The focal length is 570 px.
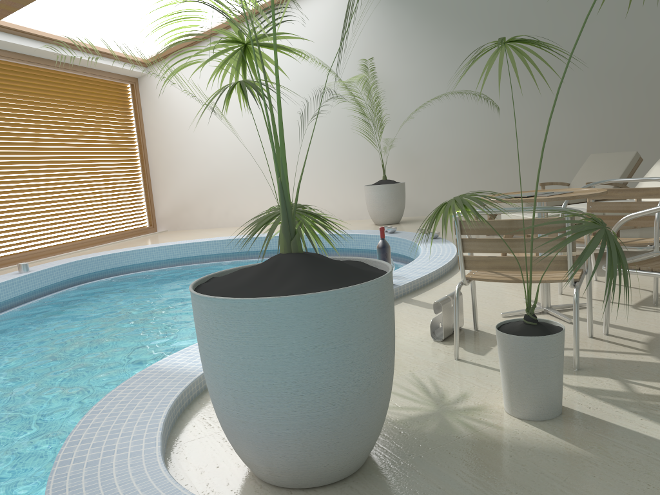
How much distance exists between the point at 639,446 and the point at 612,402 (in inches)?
13.5

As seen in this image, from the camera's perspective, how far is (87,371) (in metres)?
3.92

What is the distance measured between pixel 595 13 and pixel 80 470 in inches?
375

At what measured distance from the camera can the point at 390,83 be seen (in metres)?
9.79

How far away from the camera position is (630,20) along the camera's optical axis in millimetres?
8678

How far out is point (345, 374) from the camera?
5.34 ft

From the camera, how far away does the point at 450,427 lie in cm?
210

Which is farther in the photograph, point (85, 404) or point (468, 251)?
point (85, 404)

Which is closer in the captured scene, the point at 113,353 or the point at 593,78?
the point at 113,353

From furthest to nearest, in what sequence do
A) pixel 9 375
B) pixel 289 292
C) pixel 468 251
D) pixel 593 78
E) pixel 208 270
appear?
pixel 593 78
pixel 208 270
pixel 9 375
pixel 468 251
pixel 289 292

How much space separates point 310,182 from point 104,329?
5.99 metres

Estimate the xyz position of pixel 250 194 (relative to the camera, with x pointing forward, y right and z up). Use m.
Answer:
(10.82, -1.51, 1.01)

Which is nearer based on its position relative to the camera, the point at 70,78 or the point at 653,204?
the point at 653,204

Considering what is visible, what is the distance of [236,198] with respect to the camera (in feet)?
35.8

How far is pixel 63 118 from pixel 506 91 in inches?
287

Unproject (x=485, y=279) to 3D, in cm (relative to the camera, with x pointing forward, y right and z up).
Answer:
(288, 78, -16)

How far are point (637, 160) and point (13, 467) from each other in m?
6.92

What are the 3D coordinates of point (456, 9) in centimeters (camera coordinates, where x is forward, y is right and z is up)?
(932, 206, 388)

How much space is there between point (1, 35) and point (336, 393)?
8259 mm

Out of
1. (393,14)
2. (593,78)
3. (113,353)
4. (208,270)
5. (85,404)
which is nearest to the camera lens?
(85,404)

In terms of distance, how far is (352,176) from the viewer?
10226 millimetres

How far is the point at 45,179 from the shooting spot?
8992mm

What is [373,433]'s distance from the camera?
1.78 m
